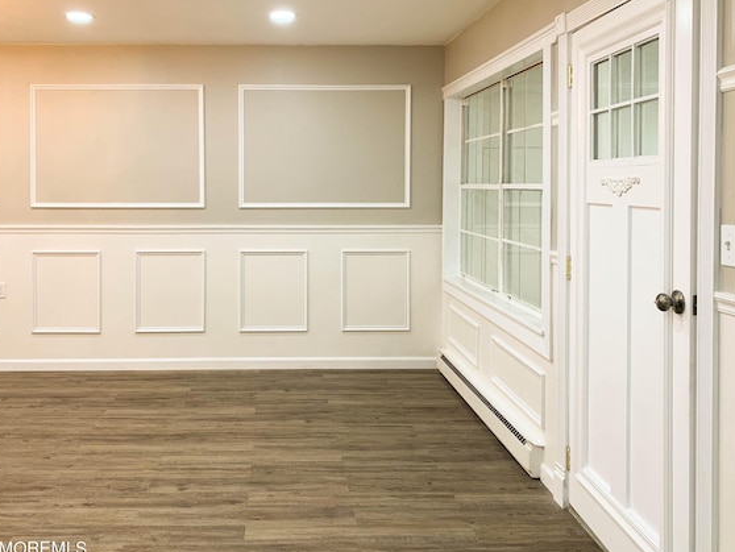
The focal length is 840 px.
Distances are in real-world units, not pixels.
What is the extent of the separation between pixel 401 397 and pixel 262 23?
250cm

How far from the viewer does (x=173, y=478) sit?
377 cm

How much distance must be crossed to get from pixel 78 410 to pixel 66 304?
131 centimetres

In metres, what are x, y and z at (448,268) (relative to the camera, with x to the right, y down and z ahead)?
(0.59, -0.06, 6.12)

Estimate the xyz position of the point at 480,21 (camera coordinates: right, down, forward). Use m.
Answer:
(0.67, -1.52, 4.98)

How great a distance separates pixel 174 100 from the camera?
5985mm

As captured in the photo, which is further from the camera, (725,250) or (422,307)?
(422,307)

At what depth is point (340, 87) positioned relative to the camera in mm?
6037

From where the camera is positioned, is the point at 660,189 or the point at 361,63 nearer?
the point at 660,189

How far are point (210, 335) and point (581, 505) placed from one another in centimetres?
348

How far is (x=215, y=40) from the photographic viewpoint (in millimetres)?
5755

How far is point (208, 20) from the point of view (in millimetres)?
5089

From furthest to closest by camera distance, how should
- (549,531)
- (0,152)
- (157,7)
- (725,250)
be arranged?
(0,152)
(157,7)
(549,531)
(725,250)

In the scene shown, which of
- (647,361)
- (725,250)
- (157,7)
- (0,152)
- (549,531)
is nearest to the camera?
(725,250)

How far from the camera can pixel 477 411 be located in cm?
483

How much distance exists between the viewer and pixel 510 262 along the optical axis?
15.4 ft

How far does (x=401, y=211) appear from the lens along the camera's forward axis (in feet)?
20.2

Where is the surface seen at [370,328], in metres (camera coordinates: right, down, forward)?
(0.02, 0.39, 6.20)

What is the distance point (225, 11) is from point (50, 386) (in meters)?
2.72

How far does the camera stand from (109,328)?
240 inches

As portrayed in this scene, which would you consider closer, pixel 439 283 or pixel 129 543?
pixel 129 543

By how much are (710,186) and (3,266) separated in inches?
203

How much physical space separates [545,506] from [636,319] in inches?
43.4
